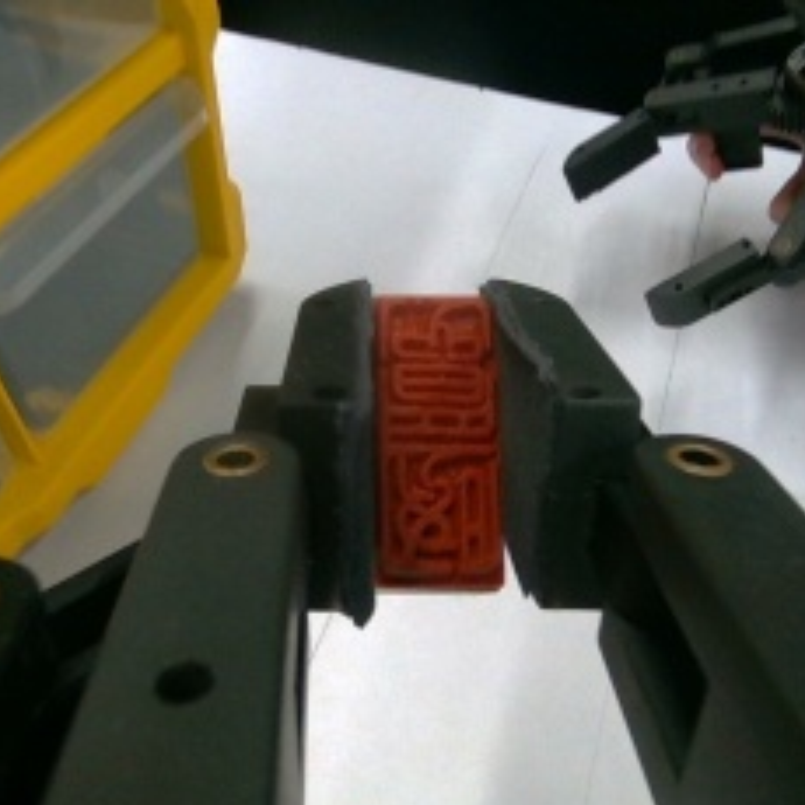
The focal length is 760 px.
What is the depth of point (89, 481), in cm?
27.4
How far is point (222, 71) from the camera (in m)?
0.49
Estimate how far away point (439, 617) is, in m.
0.26
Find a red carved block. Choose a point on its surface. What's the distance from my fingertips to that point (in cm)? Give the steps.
Where the fingertips would meet: at (408, 387), depth ≈ 10.8 cm
Red carved block: at (439, 449), depth ≈ 10.4 cm
Ahead = object depth − fingertip depth = 10.4 − 10.8 = -0.4 cm
Right of the fingertips ≈ 0.4 cm
Down from the fingertips ≈ 0.9 cm
Straight-line distance = √(ahead² + right² + down²) = √((-0.4)² + 0.4² + 0.9²) = 1.1 cm
